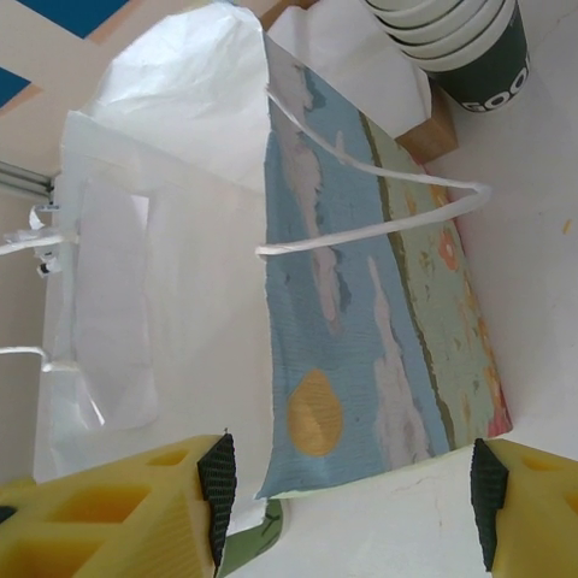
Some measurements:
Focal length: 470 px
Query: With respect to the gripper, is the cup at 482,75 located on the left or on the right?
Result: Right
Query: Identify whether the end effector should move up or down in the wrist image to point at the cup at 482,75.
Result: Up
Query: How far is the cup at 482,75 beyond where the jaws currently end, along the gripper axis, in centimeters? A rough figure will do. Say it as you would aloud.
Result: Thirty centimetres
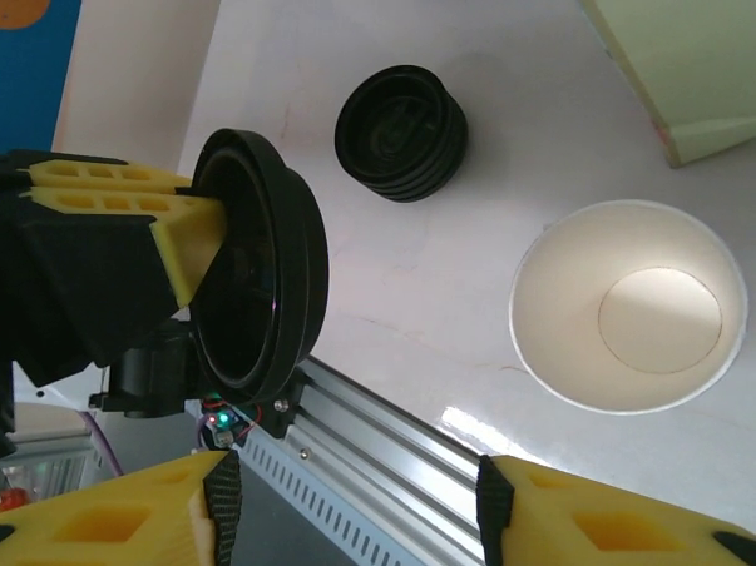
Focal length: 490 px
Query: With respect to the gripper, is the cup located on the left or on the right?
Result: Right
Query: Identify whether the end effector should move up or down in the wrist image to point at the black lid at 400,130.
Result: Up
Query: How far is the cup beyond where the jaws currently end, along the gripper axis, in centimeters? A rough figure will do. Say it as you would aloud.
Result: Nineteen centimetres
